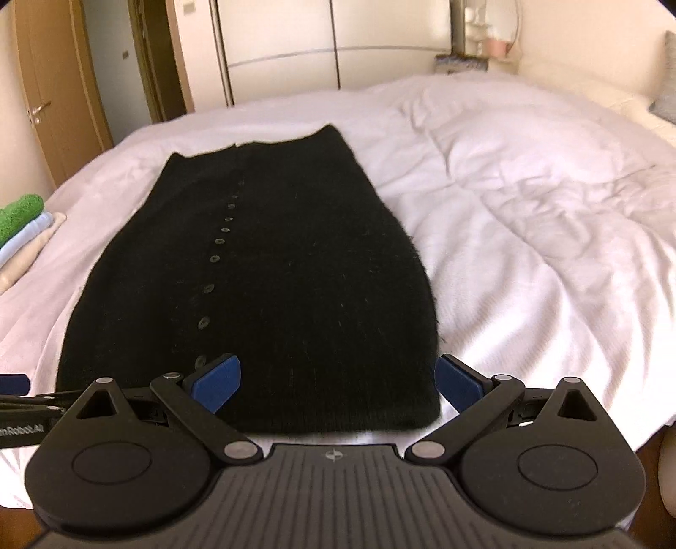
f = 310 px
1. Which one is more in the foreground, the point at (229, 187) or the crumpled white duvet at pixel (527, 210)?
crumpled white duvet at pixel (527, 210)
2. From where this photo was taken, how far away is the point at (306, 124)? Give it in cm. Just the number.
69.2
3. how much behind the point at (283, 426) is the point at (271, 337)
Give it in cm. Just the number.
5.2
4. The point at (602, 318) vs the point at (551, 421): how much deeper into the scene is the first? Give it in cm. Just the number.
16.1
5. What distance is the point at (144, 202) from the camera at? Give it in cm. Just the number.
48.0
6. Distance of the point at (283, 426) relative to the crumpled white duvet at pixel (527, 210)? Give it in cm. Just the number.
41.3
